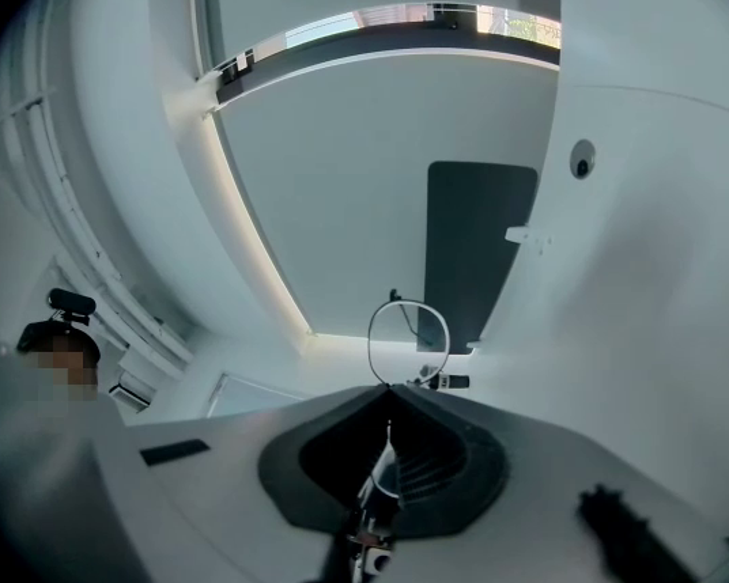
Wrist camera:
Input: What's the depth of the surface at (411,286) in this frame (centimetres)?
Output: 83.3 cm.
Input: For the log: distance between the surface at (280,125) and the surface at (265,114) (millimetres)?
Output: 63 mm.
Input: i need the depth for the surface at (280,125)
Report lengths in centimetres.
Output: 48.8 cm.
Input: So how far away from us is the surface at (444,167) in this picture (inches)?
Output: 13.8 in.
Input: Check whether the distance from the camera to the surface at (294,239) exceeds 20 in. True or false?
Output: True.
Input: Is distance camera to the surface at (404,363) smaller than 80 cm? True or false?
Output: False.
